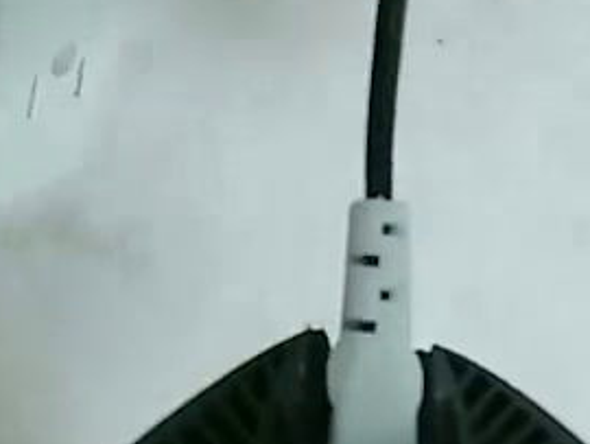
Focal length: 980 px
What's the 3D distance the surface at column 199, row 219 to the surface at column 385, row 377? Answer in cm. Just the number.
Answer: 7
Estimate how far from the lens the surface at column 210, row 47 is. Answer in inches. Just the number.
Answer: 7
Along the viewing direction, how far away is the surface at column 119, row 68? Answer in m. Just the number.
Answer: 0.17
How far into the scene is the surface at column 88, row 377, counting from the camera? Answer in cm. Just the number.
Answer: 20
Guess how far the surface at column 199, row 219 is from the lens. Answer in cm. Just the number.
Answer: 18
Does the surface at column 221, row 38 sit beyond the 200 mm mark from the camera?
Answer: no
